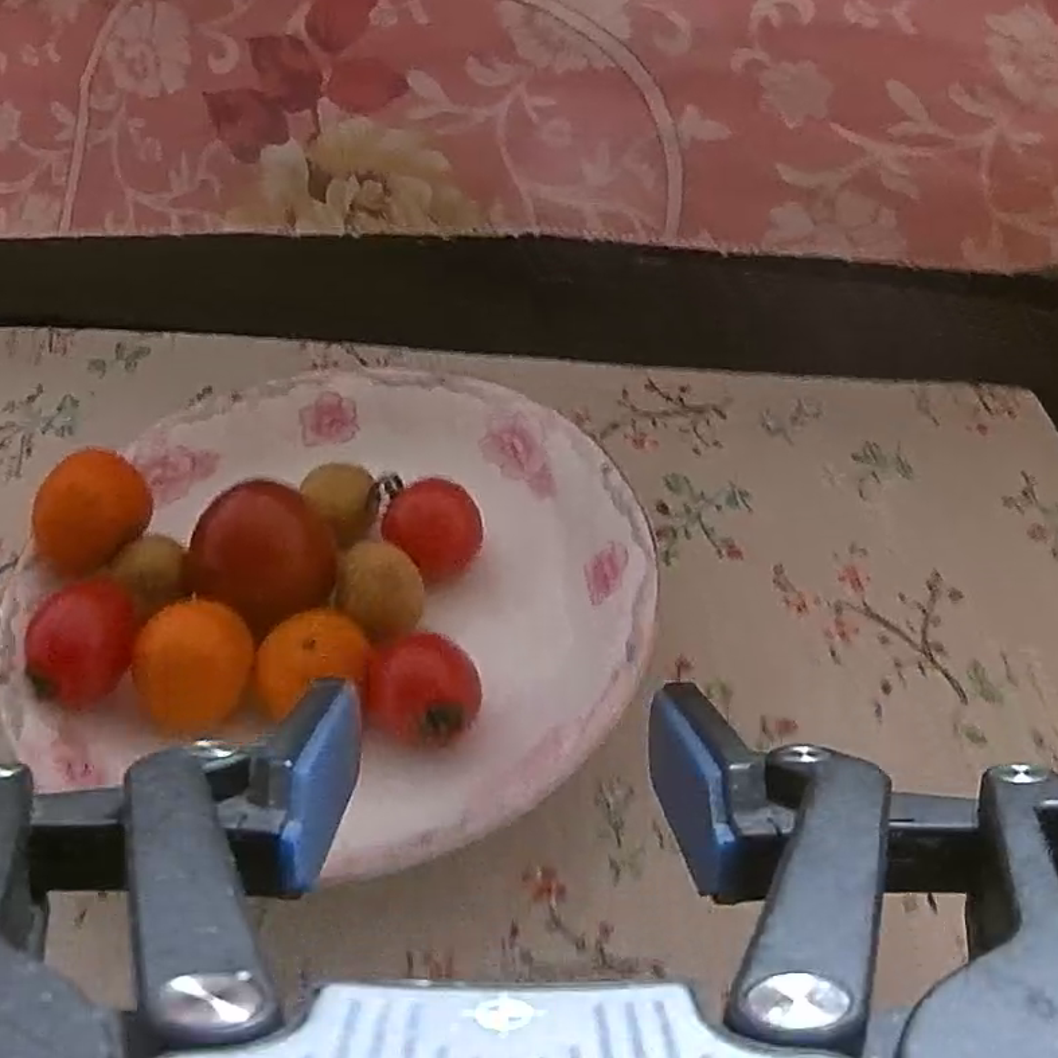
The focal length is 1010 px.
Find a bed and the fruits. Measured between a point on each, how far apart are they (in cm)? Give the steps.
Bed: at (628, 77), depth: about 31.6 cm
Fruits: at (258, 601), depth: about 26.0 cm
Gap in the image plane: about 19.8 cm
Depth gap = 31.6 - 26.0 = 5.6 cm
Straight-line distance = sqrt(gap in the image plane^2 + depth gap^2) = sqrt(19.8^2 + 5.6^2) = 20.6 cm
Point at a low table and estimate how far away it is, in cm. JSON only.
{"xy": [870, 561], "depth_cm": 29.2}
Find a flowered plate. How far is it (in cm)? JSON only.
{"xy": [601, 601], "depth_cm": 26.5}
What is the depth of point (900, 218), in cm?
30.5
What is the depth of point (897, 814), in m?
0.091
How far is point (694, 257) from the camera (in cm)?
33.6
